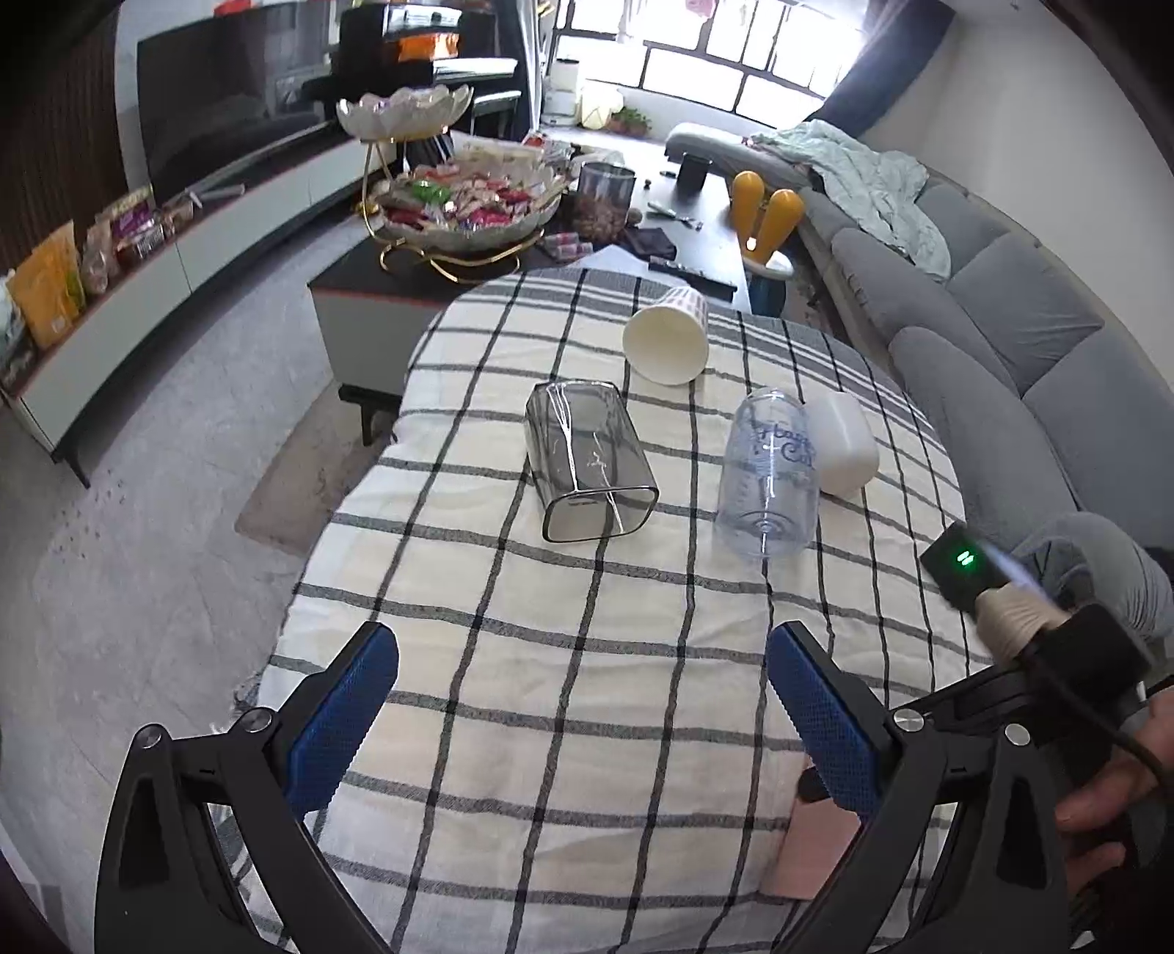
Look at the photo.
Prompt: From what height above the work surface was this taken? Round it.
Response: approx. 26 centimeters

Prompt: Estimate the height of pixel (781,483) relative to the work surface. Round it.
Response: approx. 6 centimeters

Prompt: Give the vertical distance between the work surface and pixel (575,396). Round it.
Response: approx. 6 centimeters

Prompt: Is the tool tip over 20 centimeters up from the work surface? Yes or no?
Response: no

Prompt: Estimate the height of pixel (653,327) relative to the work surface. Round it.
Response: approx. 5 centimeters

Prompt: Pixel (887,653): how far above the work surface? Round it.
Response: approx. 0 centimeters

